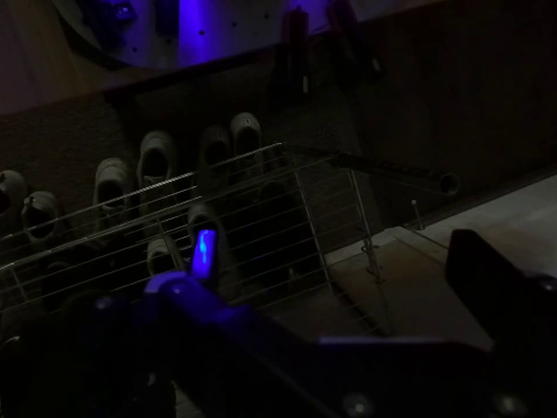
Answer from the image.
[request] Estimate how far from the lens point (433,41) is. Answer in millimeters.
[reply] 1074 millimeters.
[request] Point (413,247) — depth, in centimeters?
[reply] 104 centimeters.
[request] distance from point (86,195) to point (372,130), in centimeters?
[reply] 69 centimeters.
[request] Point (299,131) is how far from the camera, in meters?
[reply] 1.04 meters.
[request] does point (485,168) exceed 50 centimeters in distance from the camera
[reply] Yes.
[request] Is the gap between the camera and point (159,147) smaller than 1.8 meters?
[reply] Yes.
